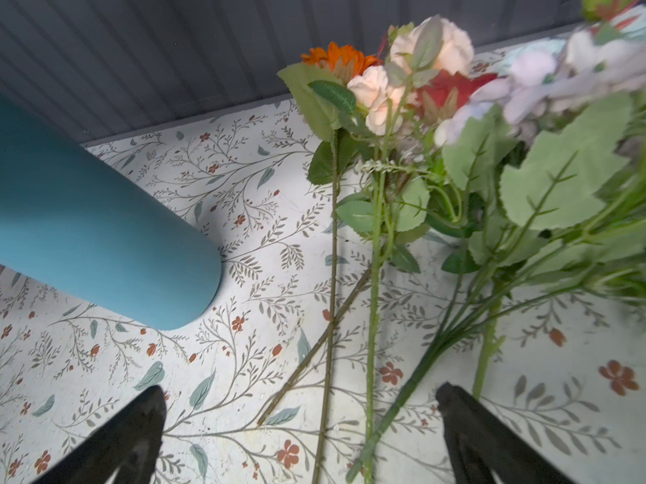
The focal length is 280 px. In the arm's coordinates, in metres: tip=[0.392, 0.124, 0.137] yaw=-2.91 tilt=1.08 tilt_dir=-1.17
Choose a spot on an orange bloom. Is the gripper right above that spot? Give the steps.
Orange bloom: at (343, 61)
Where the gripper would land: (357, 420)
Offset right in the image ≈ 0.032 m (measured parallel to the ground, though from here the point appears left of the landing spot)
Offset up in the image ≈ 0.292 m
Image right, in the arm's axes = (cos(yaw), sin(yaw)) = (cos(-2.91), sin(-2.91)) = (-0.973, -0.230)
Image up, in the arm's axes = (-sin(yaw), cos(yaw)) = (0.230, -0.973)
Move = offset right * image right + offset up * image up = 0.032 * (-0.973, -0.230) + 0.292 * (0.230, -0.973) = (0.036, -0.291) m
Goal = tip + move = (0.392, 0.124) + (0.036, -0.291) = (0.428, -0.167) m
Length of the move = sqrt(0.036^2 + (-0.291)^2) = 0.293 m
Lined up (within 0.02 m)? 0.293 >= 0.02, so no
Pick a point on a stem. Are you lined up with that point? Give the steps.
Stem: at (335, 182)
Where the gripper would land: (357, 420)
Offset right in the image ≈ 0.003 m
Offset up in the image ≈ 0.192 m
Image right, in the arm's axes = (cos(yaw), sin(yaw)) = (cos(-2.91), sin(-2.91)) = (-0.973, -0.230)
Image up, in the arm's axes = (-sin(yaw), cos(yaw)) = (0.230, -0.973)
Move = offset right * image right + offset up * image up = 0.003 * (-0.973, -0.230) + 0.192 * (0.230, -0.973) = (0.041, -0.188) m
Goal = tip + move = (0.392, 0.124) + (0.041, -0.188) = (0.433, -0.064) m
Length of the move = sqrt(0.041^2 + (-0.188)^2) = 0.192 m
Lined up (within 0.02 m)? 0.192 >= 0.02, so no
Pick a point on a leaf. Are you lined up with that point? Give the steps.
Leaf: at (199, 394)
Where the gripper would land: (357, 420)
Offset right in the image ≈ -0.133 m
Offset up in the image ≈ 0.021 m
Image right, in the arm's axes = (cos(yaw), sin(yaw)) = (cos(-2.91), sin(-2.91)) = (-0.973, -0.230)
Image up, in the arm's axes = (-sin(yaw), cos(yaw)) = (0.230, -0.973)
Move = offset right * image right + offset up * image up = -0.133 * (-0.973, -0.230) + 0.021 * (0.230, -0.973) = (0.134, 0.010) m
Goal = tip + move = (0.392, 0.124) + (0.134, 0.010) = (0.526, 0.134) m
Length of the move = sqrt(0.134^2 + 0.010^2) = 0.134 m
Lined up (within 0.02 m)? 0.134 >= 0.02, so no
